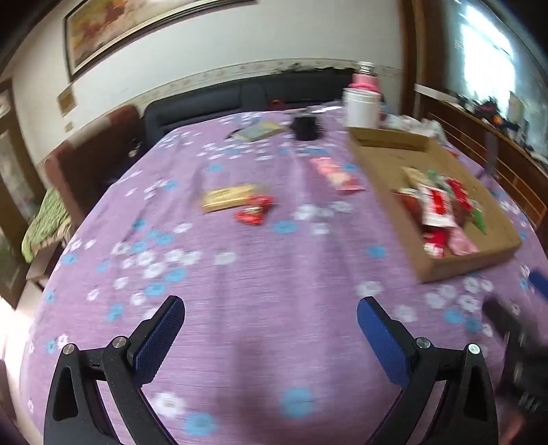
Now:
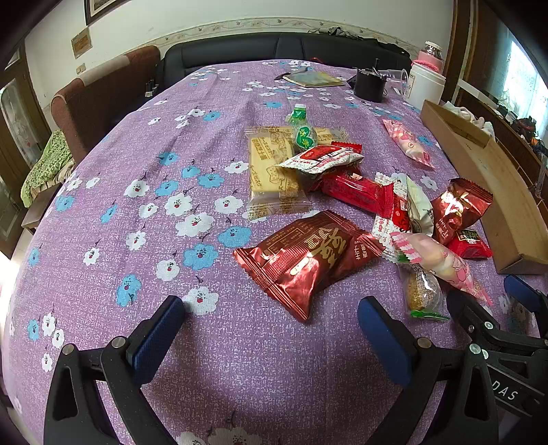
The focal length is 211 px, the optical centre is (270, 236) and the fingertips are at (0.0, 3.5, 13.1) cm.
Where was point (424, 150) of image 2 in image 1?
[347, 177]
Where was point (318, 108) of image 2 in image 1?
[250, 164]
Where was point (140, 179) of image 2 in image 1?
[122, 242]
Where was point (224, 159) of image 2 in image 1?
[175, 222]
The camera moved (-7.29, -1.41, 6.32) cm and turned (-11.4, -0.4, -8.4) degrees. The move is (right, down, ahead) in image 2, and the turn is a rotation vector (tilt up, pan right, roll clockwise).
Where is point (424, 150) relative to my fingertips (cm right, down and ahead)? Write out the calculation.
Match in image 1: (347, 177)
Lens distortion: too large to triangulate
Depth: about 18.5 cm
Right of the camera: about 18.2 cm
Down from the camera: about -10.1 cm
From the fingertips = (right, down, depth) - fingertips = (18.2, -10.1, 18.5) - (0.0, 3.5, 13.1) = (18.2, -13.6, 5.4) cm
If I closed now, would that point be between the fingertips? no
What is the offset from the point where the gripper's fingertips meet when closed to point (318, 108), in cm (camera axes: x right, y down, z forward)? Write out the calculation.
Match in image 1: (250, 164)
Lens distortion: too large to triangulate
Depth: about 24.7 cm
Right of the camera: about 6.5 cm
Down from the camera: about -17.6 cm
From the fingertips = (right, down, depth) - fingertips = (6.5, -17.6, 24.7) - (0.0, 3.5, 13.1) = (6.5, -21.1, 11.6) cm
If I closed now, would that point be between the fingertips? no
